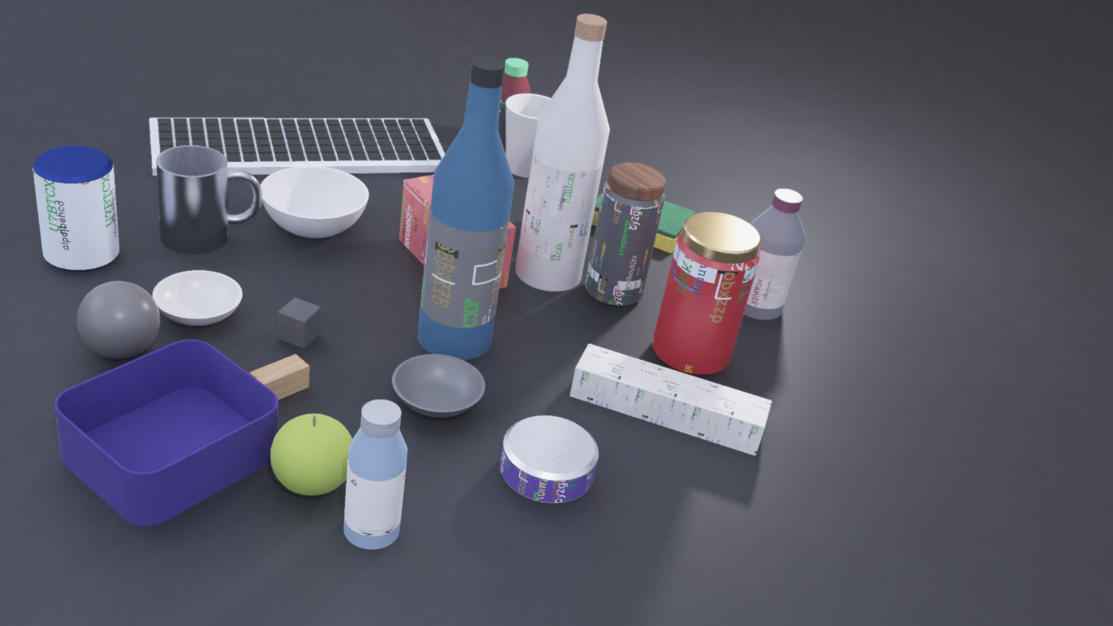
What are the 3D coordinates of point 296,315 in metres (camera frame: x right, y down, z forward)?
(-0.252, 0.003, 1.124)

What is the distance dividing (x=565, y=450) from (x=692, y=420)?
0.151 metres

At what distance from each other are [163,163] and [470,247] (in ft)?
1.241

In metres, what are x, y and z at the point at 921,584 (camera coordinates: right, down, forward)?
(0.314, 0.233, 0.997)

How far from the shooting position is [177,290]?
3.834 feet

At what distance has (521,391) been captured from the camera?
1134 millimetres

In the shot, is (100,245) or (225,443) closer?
(225,443)

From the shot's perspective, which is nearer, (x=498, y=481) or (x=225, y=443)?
(x=225, y=443)

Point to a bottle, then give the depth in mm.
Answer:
(375, 477), 891 mm

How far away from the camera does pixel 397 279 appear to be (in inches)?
49.71

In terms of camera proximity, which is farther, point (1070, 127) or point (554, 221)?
point (1070, 127)

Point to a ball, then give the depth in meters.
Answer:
(118, 319), 1.039 meters

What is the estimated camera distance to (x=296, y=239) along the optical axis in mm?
1298

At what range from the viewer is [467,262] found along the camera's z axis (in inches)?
43.07

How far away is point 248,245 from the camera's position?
1.273 metres

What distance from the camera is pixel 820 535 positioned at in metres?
1.028

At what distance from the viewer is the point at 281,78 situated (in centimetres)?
163.8

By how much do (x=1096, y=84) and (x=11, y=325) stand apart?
1885 millimetres

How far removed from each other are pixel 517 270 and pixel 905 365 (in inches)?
17.36
